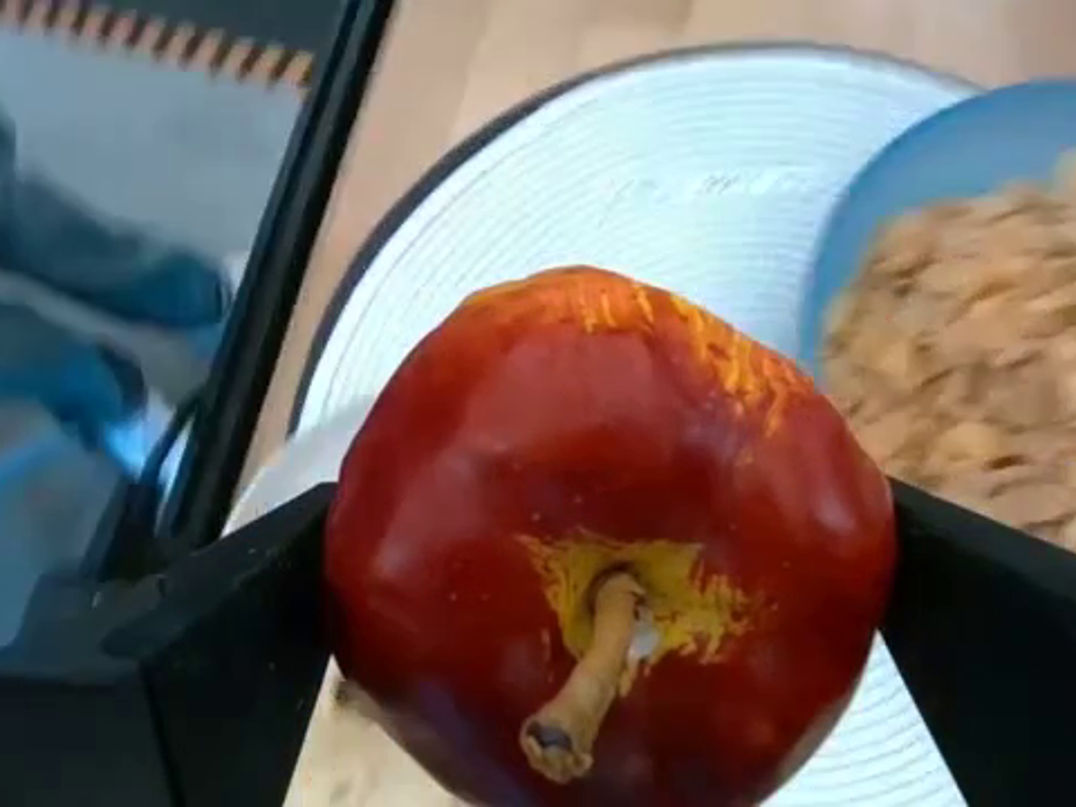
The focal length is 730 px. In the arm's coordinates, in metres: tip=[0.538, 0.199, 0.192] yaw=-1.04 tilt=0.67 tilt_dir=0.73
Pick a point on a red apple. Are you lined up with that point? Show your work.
Red apple: at (606, 527)
Spot straight below the gripper: (593, 523)
Error right in the picture ≈ 0.003 m
Error up in the picture ≈ -0.005 m
Picture right, in the arm's axes = (cos(yaw), sin(yaw)) = (cos(-1.04), sin(-1.04)) = (0.506, -0.862)
Picture up, in the arm's axes = (-sin(yaw), cos(yaw)) = (0.862, 0.506)
Move = error right · picture right + error up · picture up = 0.003 · (0.506, -0.862) + (-0.005) · (0.862, 0.506) = (-0.003, -0.005) m
New position = tip + move = (0.538, 0.199) + (-0.003, -0.005) = (0.535, 0.194) m
Distance to move = √((-0.003)² + (-0.005)²) = 0.006 m
Lined up (within 0.02 m)? 0.006 < 0.02, so yes
